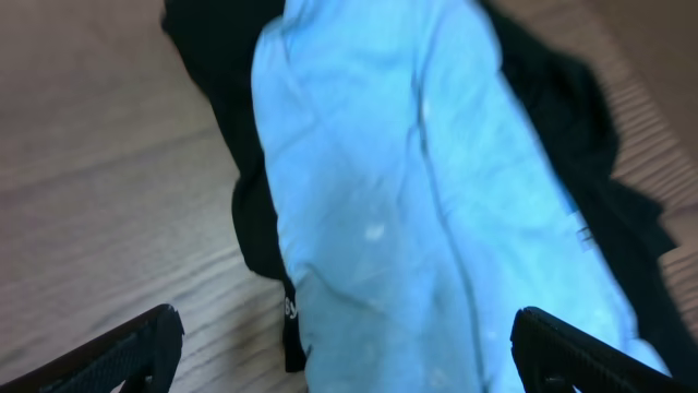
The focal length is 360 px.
1. Is the surface at [495, 233] at less than 500 mm from the camera? Return JSON.
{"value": true}
2. Let me check the distance from the surface at [495, 233] to the surface at [50, 260]. In millimetres, please. Return JSON.
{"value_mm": 265}
3. Work out how far the surface at [544, 241] is from the camera's viewpoint. In millimetres, please. Return JSON.
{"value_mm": 227}
4. Which has the larger distance to the camera, the surface at [594, 212] or the surface at [239, 361]? Return JSON.
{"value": "surface at [594, 212]"}
